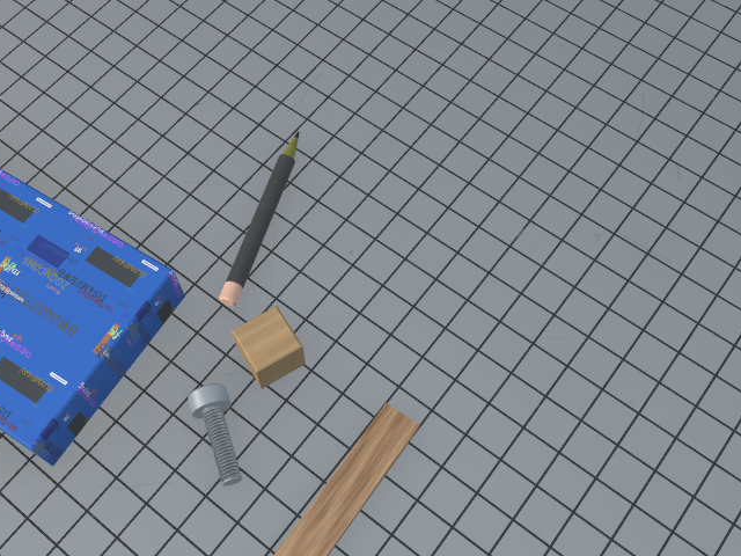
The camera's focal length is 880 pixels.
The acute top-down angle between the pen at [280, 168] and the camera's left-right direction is 73 deg.
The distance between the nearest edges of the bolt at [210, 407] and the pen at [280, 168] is 4 cm.
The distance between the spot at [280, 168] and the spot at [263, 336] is 8 cm.
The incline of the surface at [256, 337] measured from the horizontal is 0 deg.
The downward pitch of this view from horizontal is 63 deg.
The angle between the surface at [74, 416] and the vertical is 0 deg.
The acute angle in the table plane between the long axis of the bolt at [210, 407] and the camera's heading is 21 deg.
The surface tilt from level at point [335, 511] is 0 deg.
